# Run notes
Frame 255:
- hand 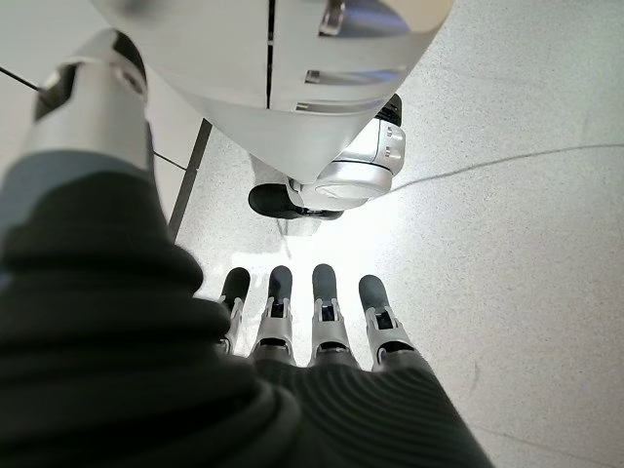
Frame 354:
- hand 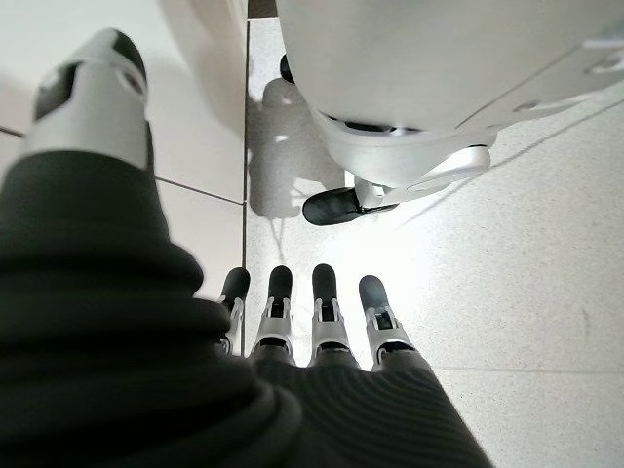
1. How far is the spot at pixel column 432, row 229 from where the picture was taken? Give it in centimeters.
About 54.1 cm
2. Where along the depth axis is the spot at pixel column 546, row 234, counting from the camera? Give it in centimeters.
About 53.0 cm
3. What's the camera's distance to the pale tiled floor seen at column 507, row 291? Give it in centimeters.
About 53.0 cm
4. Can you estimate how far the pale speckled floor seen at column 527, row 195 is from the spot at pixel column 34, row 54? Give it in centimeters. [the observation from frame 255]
About 74.9 cm
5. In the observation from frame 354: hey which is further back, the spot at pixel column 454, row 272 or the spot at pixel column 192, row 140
The spot at pixel column 454, row 272
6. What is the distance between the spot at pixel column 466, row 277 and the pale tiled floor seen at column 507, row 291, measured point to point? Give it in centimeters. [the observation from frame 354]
About 7.7 cm
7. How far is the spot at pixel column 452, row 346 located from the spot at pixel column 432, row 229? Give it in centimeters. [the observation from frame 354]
About 21.6 cm
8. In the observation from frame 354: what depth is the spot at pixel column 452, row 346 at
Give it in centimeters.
About 53.2 cm
